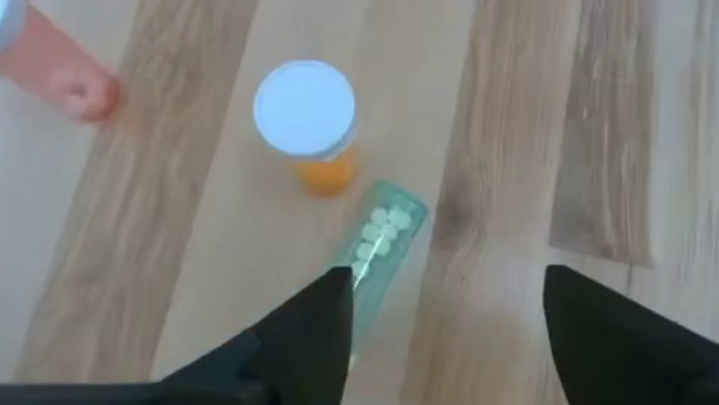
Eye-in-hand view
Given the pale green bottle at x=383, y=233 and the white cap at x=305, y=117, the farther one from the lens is the pale green bottle.
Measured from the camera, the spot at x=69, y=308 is 17.7 centimeters away.
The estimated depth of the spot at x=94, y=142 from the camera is 18.9 centimeters.
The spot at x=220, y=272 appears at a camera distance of 17.8 centimeters.
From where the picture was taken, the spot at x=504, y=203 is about 18.1 centimeters away.
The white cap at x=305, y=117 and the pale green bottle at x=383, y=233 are 6.8 centimeters apart.
